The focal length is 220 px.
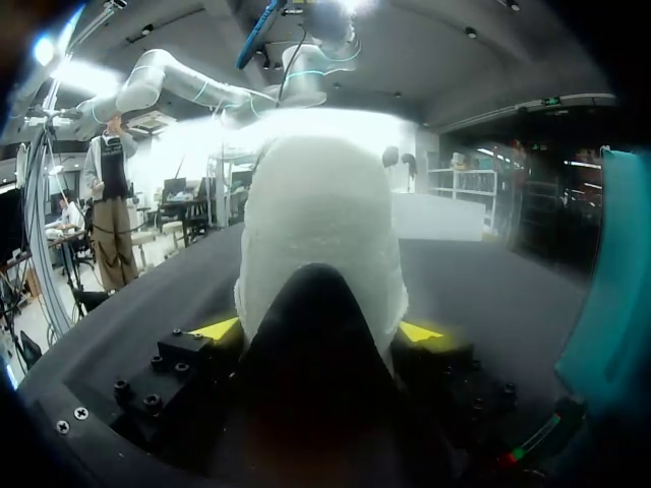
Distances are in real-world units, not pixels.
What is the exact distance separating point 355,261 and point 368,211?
20mm

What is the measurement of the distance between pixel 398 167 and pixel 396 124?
3.544 ft

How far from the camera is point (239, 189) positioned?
12.833ft

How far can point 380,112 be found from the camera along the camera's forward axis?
414.2 centimetres

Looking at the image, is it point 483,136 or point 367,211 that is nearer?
point 367,211

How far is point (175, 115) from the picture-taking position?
3.587 meters

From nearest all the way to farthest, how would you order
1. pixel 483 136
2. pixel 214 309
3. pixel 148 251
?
1. pixel 214 309
2. pixel 148 251
3. pixel 483 136

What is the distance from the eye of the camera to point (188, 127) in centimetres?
380.7

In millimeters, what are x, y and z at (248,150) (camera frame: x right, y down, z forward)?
(-616, -843, 1693)

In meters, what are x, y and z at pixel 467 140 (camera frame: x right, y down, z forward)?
(3.547, -2.523, 3.744)

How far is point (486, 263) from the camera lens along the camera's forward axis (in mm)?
283

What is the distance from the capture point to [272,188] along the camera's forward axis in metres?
0.079

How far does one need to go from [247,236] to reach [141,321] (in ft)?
0.466

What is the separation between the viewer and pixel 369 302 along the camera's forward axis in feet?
0.277

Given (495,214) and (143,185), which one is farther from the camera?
(143,185)

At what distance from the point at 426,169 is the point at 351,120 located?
2165mm

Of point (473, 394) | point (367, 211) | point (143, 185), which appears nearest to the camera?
point (473, 394)

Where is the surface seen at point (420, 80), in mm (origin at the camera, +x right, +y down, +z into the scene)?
(1961, -3187, 2853)

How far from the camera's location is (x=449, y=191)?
3819 millimetres

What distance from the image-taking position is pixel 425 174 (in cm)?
458.9

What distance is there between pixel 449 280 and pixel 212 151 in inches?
81.71

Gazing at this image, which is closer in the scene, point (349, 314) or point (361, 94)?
point (349, 314)

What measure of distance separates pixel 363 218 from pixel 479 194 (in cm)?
398.3
